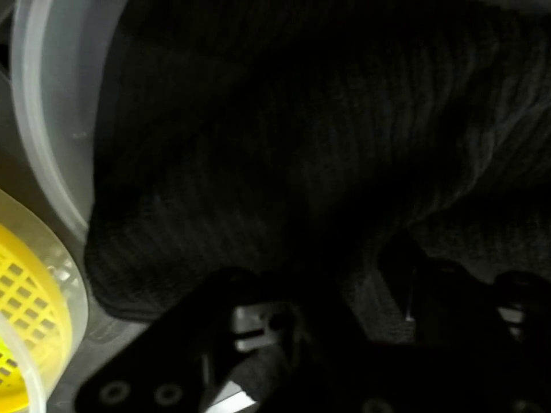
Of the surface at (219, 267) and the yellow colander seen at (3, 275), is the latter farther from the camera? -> yes
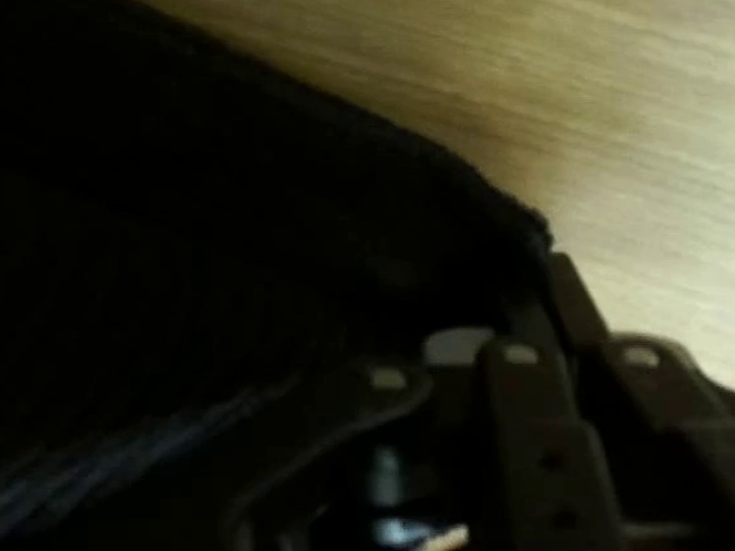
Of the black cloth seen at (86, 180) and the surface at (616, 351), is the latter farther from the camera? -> no
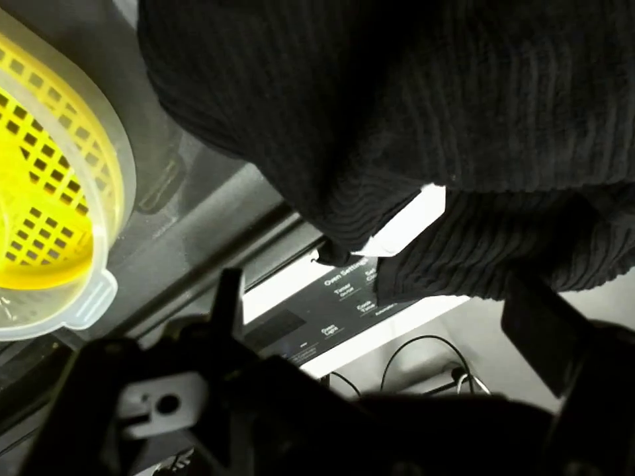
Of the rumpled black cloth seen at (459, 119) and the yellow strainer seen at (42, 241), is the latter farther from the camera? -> yes
